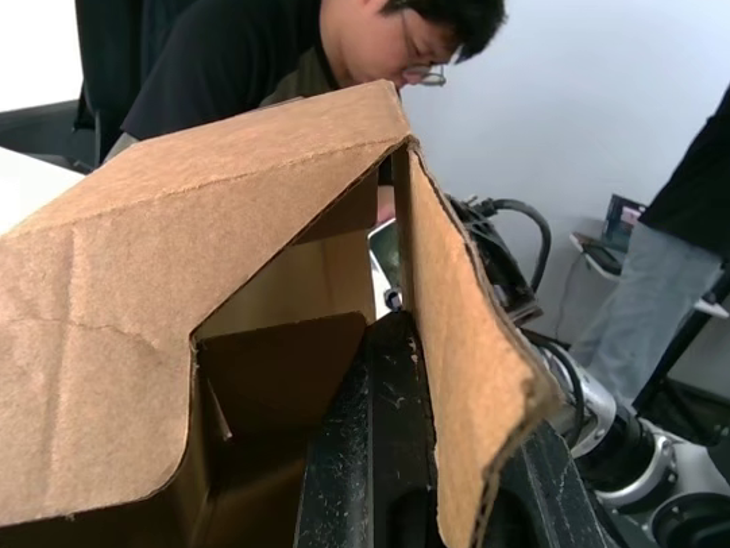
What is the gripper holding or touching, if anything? The gripper's black fingers are around a flap of brown cardboard.
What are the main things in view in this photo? An open cardboard box, black gripper fingers, a person wearing glasses, another person's legs, and some robotic equipment with black cables.
Where along the depth axis is the small cardboard box @ (134,312), counting from the camera? approx. 6.8 cm
What's the distance to pixel (335,29) from the camera position? approx. 94.1 cm
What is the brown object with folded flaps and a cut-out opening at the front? A cardboard box
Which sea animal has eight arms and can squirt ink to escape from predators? An octopus has eight arms and can squirt ink to escape.
